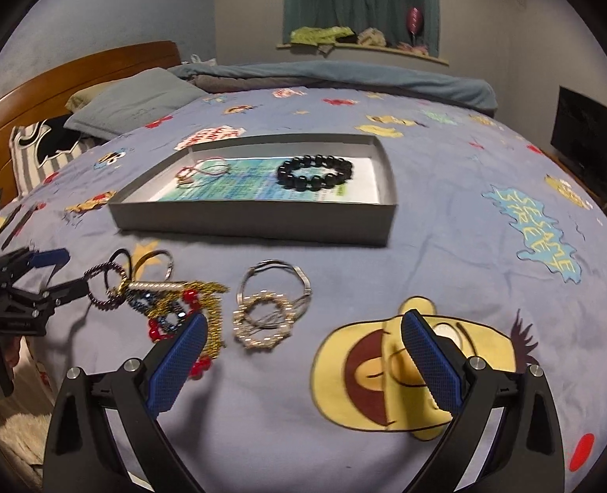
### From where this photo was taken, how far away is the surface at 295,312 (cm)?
About 14.3 centimetres

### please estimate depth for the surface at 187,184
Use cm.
About 29.5 centimetres

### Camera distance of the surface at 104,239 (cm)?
About 21.9 centimetres

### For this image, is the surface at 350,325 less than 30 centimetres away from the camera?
Yes

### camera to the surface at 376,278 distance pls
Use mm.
About 151 millimetres

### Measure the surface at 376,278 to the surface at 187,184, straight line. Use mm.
About 272 millimetres

